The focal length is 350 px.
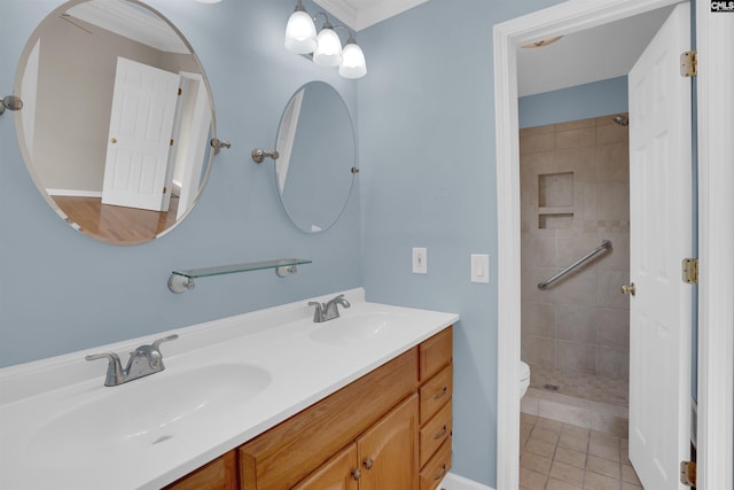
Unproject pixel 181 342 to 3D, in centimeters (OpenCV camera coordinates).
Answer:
(-60, 32, 114)

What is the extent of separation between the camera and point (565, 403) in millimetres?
2418

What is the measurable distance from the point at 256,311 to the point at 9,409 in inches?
27.8

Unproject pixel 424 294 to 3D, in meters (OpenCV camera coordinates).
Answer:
(0.28, 0.24, 1.73)

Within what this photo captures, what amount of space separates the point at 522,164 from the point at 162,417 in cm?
308

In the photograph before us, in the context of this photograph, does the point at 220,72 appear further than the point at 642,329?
No

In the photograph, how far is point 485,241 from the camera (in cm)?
155

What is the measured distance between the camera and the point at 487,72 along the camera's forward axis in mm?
1513

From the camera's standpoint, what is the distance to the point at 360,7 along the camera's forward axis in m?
1.81

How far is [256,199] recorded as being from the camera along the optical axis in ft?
4.62

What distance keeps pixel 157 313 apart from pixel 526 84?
2.97 metres

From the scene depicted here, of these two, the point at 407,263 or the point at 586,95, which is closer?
the point at 407,263

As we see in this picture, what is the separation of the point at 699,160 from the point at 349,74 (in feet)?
4.58

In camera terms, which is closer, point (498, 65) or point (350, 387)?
point (350, 387)

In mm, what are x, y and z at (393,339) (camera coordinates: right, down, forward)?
(99, 345, 1294)

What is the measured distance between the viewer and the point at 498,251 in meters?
1.51

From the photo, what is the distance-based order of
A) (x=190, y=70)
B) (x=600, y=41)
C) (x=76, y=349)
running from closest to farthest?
(x=76, y=349) < (x=190, y=70) < (x=600, y=41)

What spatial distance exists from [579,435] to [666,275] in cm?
123

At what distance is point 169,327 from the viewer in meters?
1.13

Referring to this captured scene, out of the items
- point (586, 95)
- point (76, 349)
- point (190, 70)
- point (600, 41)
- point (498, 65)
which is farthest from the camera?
point (586, 95)

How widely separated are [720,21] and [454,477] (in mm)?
2006

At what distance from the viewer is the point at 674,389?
52.2 inches

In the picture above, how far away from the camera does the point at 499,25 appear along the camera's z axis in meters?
1.47
